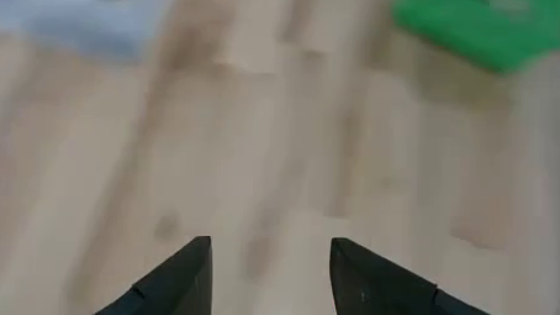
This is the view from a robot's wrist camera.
<question>Looking at the image, is the green basket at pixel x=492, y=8 situated on the gripper's left or right?</question>
<answer>Right.</answer>
<question>After going 50 cm forward, am I still short of the green basket? (Y/N)</question>
<answer>N.</answer>
